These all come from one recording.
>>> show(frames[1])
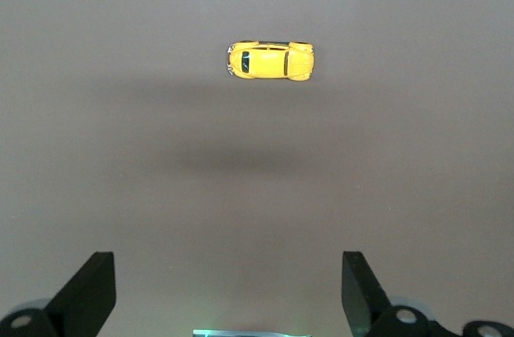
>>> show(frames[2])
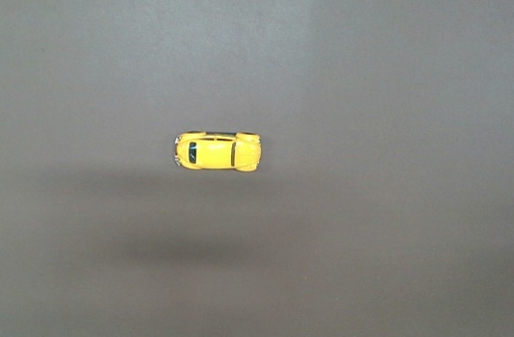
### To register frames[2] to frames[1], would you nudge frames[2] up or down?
up

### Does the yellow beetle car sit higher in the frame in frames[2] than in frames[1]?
no

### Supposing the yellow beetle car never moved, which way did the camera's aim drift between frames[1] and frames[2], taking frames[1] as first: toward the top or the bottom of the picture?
the top

